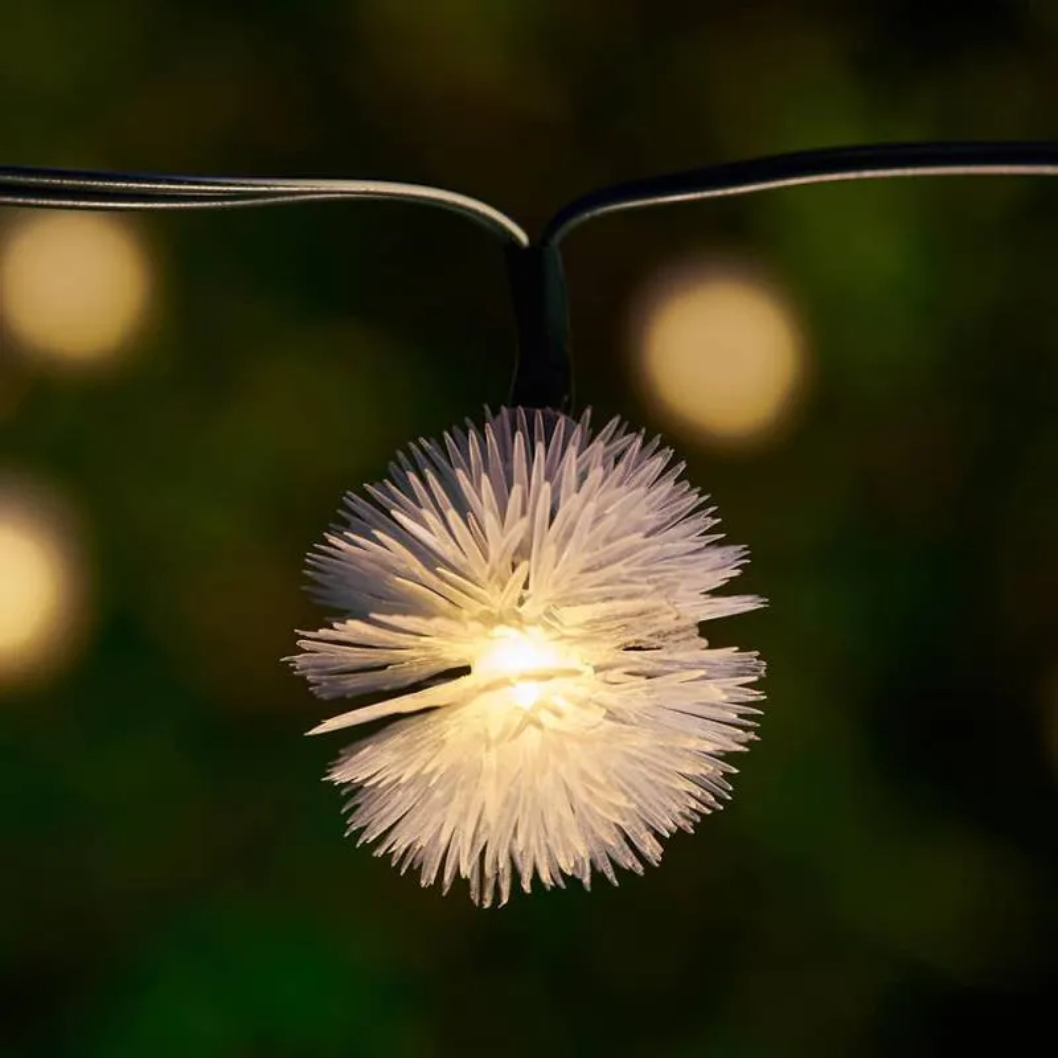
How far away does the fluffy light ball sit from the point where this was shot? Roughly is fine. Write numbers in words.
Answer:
fifteen centimetres
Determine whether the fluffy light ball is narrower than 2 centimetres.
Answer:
nope
